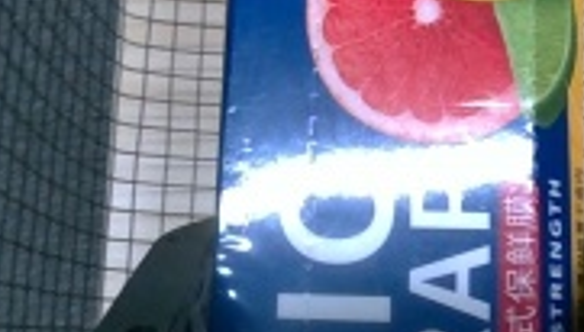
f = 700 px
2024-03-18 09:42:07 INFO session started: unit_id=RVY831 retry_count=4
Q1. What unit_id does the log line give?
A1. The unit_id in the log line is RVY831.

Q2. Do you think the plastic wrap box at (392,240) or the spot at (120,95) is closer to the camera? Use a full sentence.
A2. Measured from the camera, the closer of the plastic wrap box at (392,240) and the spot at (120,95) is the plastic wrap box at (392,240).

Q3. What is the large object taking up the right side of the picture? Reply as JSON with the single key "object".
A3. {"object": "box of plastic wrap"}

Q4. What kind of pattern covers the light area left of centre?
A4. A grid of thin dark lines

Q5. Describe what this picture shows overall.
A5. A dark blue box with printed fruit and large white letters fills much of the right side, with a bright glare across its shiny surface. To its left is a pale area crossed by a dark grid of thin lines, with a darker strip at the far left. A dark, angled shape sits at the bottom, beside the box.

